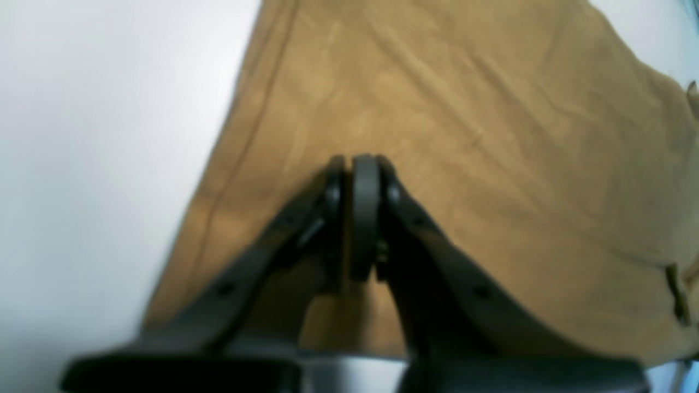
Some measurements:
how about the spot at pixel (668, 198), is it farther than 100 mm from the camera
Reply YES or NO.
YES
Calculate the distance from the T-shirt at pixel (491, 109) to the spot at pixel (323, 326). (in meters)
The distance is about 0.140 m.
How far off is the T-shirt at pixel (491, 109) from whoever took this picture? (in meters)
It's 0.163 m away.
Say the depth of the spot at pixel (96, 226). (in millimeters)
The depth is 86 mm.
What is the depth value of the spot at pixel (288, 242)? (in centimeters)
I'd say 7.9 cm.
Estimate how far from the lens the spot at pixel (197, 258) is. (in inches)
Looks like 3.8 in.
